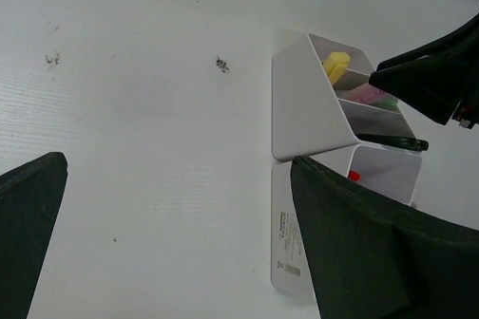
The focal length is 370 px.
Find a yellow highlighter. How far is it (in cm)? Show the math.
Location: (336, 65)
Endpoints: (327, 75), (346, 53)
Span in the image = √((346 - 327)² + (75 - 53)²) = 29 px
Actual span ≈ 3.0 cm
Distance = focal length × actual span / span in the image = 370 × 3.0 / 29 = 38.3 cm
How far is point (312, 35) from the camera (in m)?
0.442
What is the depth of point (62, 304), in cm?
33.1
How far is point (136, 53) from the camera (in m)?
0.419
